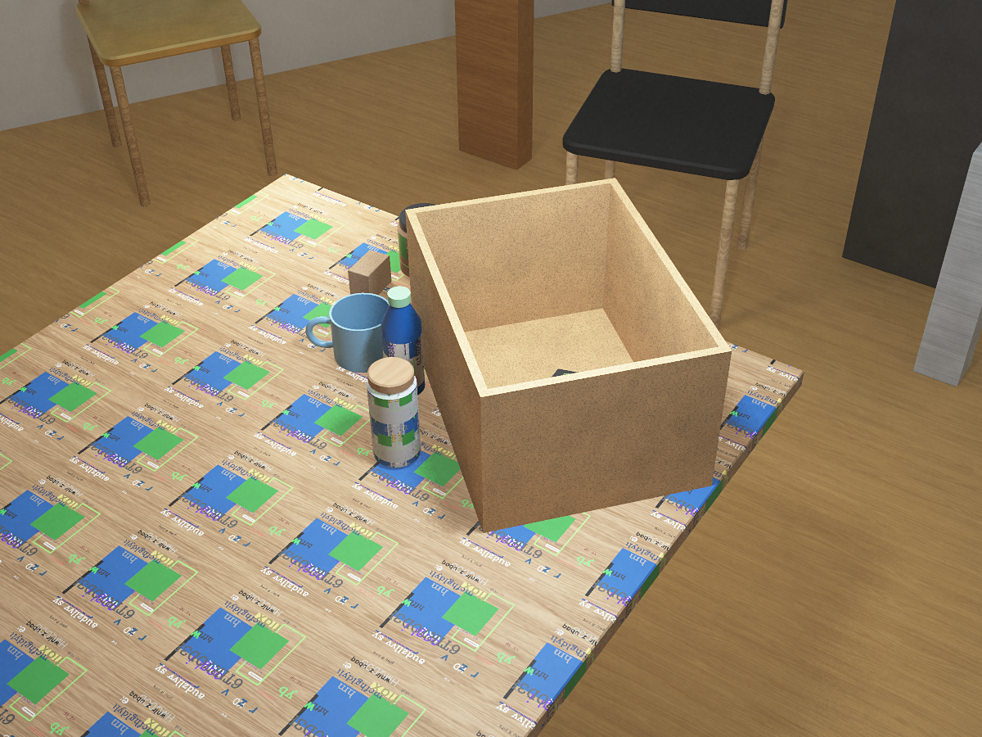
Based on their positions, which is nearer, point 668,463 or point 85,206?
point 668,463

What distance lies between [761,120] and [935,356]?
68.7 cm

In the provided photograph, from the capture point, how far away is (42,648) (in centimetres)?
135.9

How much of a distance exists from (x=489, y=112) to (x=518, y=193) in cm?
195.5

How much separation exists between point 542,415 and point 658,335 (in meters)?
0.29

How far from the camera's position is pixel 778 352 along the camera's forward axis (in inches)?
116.19

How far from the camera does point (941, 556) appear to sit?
2.45 meters

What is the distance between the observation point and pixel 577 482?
1.47m

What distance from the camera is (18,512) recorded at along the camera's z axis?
1.52 m

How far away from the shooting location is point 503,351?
1.75 metres

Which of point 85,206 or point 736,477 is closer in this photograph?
point 736,477

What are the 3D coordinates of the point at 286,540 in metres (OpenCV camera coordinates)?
(-0.248, 0.209, 1.480)

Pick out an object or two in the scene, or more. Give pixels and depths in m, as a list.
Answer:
- mug [353, 342]: 1.689 m
- box [370, 273]: 1.823 m

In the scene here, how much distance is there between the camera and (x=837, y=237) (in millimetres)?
3331

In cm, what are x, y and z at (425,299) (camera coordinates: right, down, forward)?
(-8.6, -9.1, 160.4)

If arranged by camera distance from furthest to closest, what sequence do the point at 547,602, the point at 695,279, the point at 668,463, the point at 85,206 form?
the point at 85,206 → the point at 695,279 → the point at 668,463 → the point at 547,602

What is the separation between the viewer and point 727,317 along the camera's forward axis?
3.06 m

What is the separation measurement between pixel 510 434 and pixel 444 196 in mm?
2205
